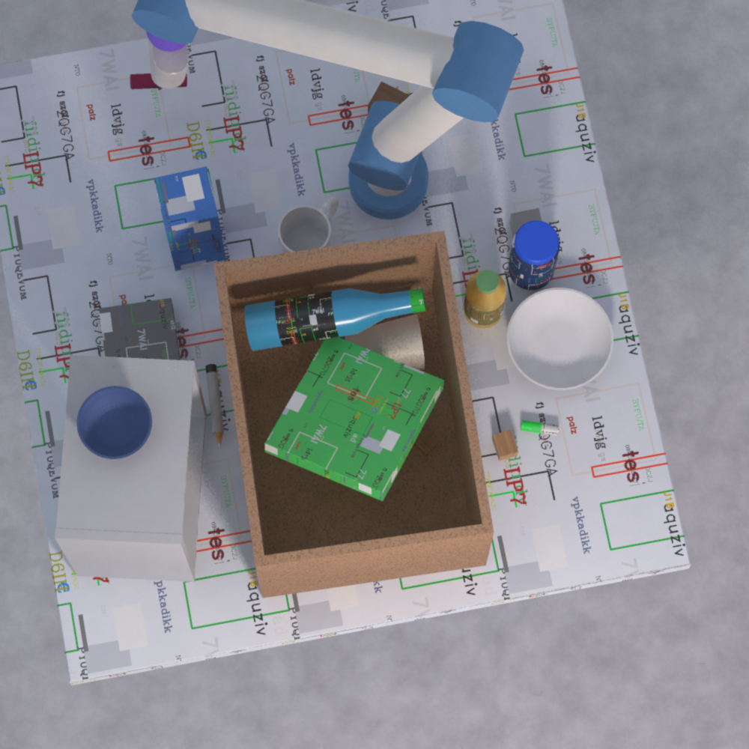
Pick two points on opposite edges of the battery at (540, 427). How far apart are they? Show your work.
True size: about 5.1 cm
Opposite edges: (521, 425), (559, 430)
Size in pixels = sqrt((559 - 521)^2 + (430 - 425)^2) = 38 px
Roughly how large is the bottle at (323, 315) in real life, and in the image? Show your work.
True size: about 23.2 cm
Opposite edges: (246, 328), (424, 299)
Size in pixels = sqrt((424 - 246)^2 + (328 - 299)^2) = 180 px
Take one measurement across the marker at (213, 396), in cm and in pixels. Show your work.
True size: about 11.5 cm
Opposite edges: (210, 364), (219, 447)
Size in pixels = sqrt((219 - 210)^2 + (447 - 364)^2) = 83 px
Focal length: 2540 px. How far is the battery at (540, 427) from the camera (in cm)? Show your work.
Depth = focal length * true size / size in pixels = 2540 * 5.1 / 38 = 340.9 cm
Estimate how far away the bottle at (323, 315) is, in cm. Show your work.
Depth = focal length * true size / size in pixels = 2540 * 23.2 / 180 = 327.4 cm
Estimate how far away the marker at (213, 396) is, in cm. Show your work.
Depth = focal length * true size / size in pixels = 2540 * 11.5 / 83 = 351.9 cm
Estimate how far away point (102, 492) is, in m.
3.141
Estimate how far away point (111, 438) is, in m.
3.155
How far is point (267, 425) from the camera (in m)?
3.421
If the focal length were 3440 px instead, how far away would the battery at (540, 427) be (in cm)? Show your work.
Depth = focal length * true size / size in pixels = 3440 * 5.1 / 38 = 461.7 cm
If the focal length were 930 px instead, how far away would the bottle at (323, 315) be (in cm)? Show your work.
Depth = focal length * true size / size in pixels = 930 * 23.2 / 180 = 119.9 cm
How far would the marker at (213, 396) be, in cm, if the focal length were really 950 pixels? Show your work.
Depth = focal length * true size / size in pixels = 950 * 11.5 / 83 = 131.6 cm
